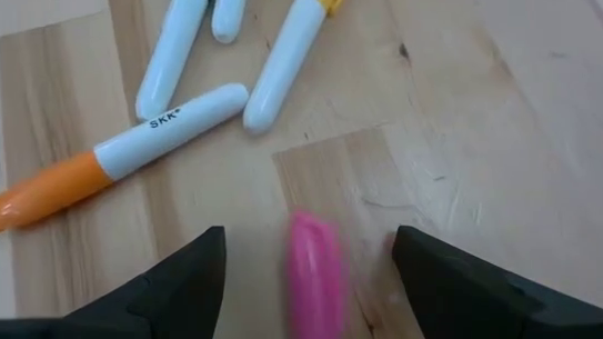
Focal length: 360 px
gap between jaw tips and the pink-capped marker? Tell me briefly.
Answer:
Something like 1.3 cm.
